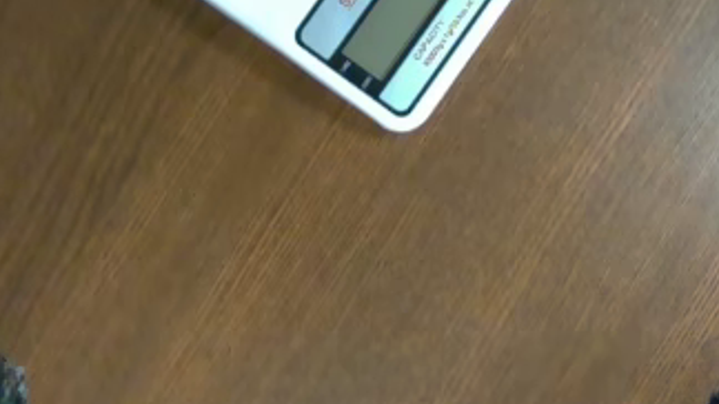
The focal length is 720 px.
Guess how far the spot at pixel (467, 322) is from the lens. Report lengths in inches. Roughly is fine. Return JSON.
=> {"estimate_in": 12}
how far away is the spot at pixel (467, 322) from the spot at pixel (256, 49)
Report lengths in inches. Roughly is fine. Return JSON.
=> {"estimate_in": 6}
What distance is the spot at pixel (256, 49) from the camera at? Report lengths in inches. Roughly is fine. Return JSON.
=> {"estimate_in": 12}
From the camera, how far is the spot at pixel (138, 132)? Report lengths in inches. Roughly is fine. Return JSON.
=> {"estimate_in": 12}
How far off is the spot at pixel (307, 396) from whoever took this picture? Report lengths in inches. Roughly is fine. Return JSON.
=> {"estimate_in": 12}
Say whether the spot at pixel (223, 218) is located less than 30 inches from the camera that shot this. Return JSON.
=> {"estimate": true}
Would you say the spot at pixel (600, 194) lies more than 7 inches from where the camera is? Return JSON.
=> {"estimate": true}
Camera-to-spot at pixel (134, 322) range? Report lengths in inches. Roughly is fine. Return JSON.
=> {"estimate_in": 12}
